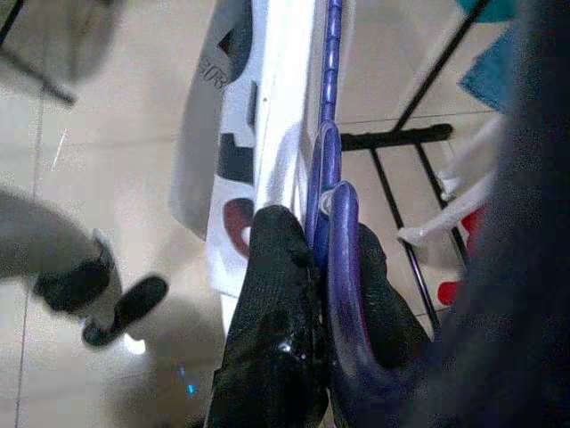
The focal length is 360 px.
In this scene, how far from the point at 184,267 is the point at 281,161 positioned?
735 mm

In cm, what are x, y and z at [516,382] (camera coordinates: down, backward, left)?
(2.6, -5.5, -3.6)

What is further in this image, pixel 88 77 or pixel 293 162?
pixel 88 77

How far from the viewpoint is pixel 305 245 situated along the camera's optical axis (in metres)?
0.077

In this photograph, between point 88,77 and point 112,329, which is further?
point 88,77

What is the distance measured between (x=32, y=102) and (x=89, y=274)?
0.782 metres

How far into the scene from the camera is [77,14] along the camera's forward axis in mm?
1080

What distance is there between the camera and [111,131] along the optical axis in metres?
0.923

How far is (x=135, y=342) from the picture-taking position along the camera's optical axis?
29.14 inches

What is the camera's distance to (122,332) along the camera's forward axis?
28.91 inches

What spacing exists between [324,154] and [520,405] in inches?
2.75

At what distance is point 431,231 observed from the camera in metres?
0.785

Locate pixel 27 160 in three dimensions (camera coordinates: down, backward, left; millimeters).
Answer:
(-131, -892, 627)

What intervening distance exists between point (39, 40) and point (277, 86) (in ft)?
4.032

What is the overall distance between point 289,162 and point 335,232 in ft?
0.153

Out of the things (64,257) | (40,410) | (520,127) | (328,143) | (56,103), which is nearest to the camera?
(520,127)

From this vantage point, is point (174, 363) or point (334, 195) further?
point (174, 363)

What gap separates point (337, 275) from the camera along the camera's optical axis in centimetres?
6.5

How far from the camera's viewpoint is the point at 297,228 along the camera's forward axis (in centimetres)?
8.2

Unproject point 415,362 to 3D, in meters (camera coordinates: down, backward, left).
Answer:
(0.026, -0.063, -0.024)

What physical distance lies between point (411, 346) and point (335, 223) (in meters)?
0.026

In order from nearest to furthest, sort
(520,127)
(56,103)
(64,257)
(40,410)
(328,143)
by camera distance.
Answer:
1. (520,127)
2. (328,143)
3. (64,257)
4. (40,410)
5. (56,103)

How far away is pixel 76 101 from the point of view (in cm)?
95.4
